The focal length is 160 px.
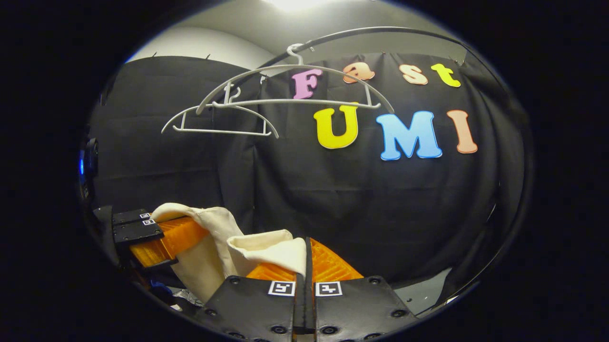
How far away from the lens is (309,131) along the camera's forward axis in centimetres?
93.8

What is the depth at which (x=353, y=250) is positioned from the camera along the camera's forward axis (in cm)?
72.1

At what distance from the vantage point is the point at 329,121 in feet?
2.896

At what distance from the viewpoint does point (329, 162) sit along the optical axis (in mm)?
854

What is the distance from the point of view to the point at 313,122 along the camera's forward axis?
931 millimetres

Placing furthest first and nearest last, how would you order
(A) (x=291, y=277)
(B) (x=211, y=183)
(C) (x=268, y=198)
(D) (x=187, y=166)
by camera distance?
(C) (x=268, y=198), (B) (x=211, y=183), (D) (x=187, y=166), (A) (x=291, y=277)

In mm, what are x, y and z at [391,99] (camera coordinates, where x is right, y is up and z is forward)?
(497, 495, 681)

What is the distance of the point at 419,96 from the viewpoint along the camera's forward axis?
575 mm

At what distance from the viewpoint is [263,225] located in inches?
39.83

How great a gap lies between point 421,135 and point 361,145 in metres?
0.351

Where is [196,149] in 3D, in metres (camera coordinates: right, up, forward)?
(-0.647, 0.170, 0.725)

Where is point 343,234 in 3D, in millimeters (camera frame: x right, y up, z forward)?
(208, -375, 758)

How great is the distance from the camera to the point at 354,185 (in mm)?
766

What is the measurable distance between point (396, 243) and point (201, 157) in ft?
4.025

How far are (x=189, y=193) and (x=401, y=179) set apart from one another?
1.131 m

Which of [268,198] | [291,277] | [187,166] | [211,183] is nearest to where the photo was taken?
[291,277]

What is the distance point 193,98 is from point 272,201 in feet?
3.261

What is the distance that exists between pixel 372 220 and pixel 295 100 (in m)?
0.714

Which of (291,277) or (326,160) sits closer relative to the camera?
(291,277)

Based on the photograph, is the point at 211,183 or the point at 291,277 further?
the point at 211,183

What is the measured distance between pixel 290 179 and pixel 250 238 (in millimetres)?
823

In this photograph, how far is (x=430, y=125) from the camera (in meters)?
0.559

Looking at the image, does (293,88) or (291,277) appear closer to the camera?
(291,277)
